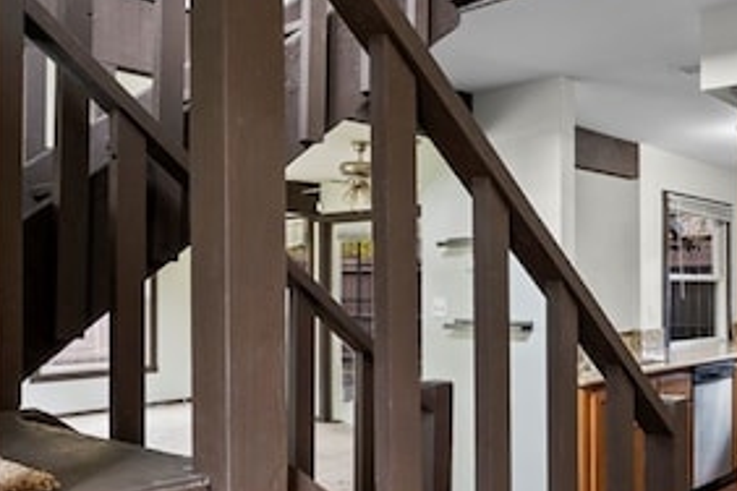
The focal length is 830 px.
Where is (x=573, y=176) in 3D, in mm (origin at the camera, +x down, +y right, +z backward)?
(-357, 1059, -4138)

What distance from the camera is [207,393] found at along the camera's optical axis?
35.4 inches

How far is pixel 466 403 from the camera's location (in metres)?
4.18

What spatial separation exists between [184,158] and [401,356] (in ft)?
2.29

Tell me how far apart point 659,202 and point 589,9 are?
2.93 m

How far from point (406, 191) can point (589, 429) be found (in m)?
3.06

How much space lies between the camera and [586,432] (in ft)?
12.5

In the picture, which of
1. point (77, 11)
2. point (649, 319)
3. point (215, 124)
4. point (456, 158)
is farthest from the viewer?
point (649, 319)

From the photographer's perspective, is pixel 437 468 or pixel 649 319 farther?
pixel 649 319

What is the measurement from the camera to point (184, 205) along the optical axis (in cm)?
179

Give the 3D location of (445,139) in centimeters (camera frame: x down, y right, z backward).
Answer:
(-15, 12, -121)

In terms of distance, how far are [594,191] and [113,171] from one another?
3651mm

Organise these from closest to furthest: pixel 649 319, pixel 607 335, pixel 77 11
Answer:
pixel 607 335 → pixel 77 11 → pixel 649 319

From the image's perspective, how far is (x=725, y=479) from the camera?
4997mm

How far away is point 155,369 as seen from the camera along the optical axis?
8424mm

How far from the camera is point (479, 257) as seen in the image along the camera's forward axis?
1.24m

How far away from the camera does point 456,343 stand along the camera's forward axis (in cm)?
421

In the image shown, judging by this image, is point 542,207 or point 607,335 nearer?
point 607,335

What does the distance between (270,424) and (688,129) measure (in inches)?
176

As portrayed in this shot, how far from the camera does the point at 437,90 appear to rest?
1155 millimetres

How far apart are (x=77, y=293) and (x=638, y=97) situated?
3249mm

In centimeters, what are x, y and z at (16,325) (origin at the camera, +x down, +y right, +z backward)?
(12, -48, -128)
